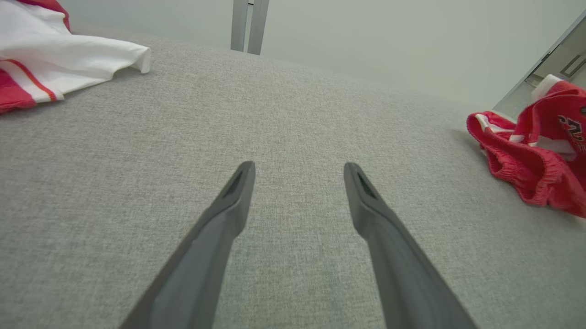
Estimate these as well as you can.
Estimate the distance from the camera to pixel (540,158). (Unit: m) Approx. 0.215 metres.
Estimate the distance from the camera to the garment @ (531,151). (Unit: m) Approx. 0.219 metres.
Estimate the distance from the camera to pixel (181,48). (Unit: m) Approx. 0.282 metres.
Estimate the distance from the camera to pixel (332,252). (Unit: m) Approx. 0.141 metres.
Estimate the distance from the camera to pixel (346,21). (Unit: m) Approx. 0.582 metres.
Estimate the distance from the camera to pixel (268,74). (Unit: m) Approx. 0.283 metres.
